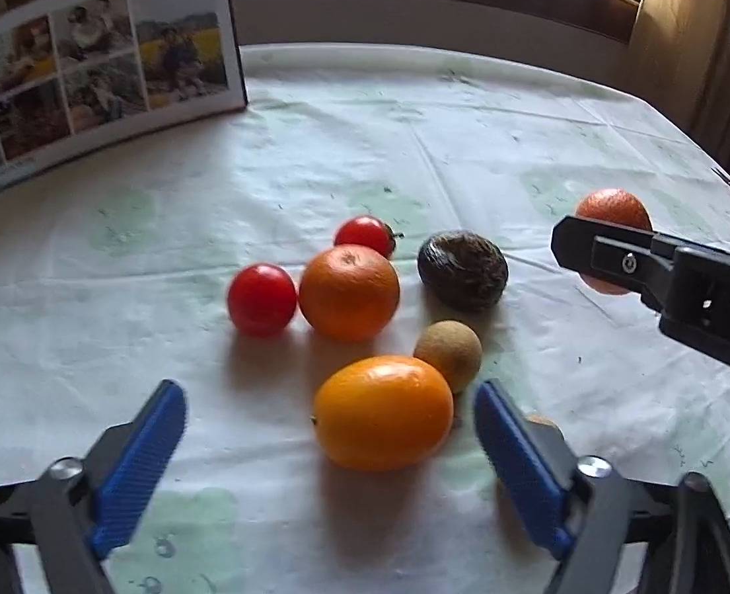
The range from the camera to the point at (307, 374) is 15.3 centimetres.
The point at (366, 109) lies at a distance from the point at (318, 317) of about 22.7 centimetres.
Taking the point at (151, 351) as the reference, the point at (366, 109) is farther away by 15.9 centimetres.
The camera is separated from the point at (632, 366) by 16.5 centimetres.
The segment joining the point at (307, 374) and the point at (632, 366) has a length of 15.3 centimetres.
